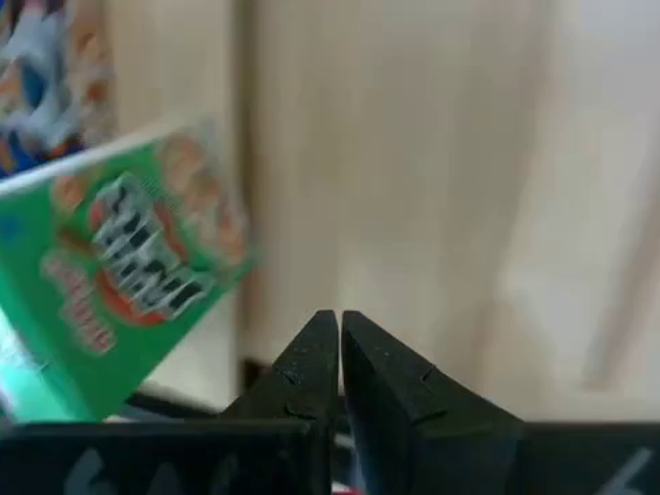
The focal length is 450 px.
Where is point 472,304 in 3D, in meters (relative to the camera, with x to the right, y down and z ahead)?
(0.081, 0.033, 0.261)

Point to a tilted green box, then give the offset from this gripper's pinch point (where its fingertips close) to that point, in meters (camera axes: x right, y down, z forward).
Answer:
(102, 268), offset (-0.079, -0.013, 0.034)

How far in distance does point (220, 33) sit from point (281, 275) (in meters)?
0.150

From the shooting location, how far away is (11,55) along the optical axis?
0.530 ft

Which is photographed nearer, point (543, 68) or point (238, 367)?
point (543, 68)

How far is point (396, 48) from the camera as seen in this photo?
0.214 metres

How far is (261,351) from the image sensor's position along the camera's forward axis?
324 mm

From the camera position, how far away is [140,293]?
6.20 inches

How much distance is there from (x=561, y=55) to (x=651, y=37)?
31 mm

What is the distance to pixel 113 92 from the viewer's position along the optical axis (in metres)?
0.216

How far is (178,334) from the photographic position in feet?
0.560

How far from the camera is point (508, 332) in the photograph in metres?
0.262

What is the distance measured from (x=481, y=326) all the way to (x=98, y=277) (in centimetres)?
20.9

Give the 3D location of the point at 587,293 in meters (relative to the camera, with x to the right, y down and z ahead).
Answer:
(0.133, 0.024, 0.240)

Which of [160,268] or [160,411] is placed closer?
[160,268]

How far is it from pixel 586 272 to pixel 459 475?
0.223 meters

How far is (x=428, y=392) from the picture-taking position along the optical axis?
0.218ft

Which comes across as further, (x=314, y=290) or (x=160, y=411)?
(x=160, y=411)
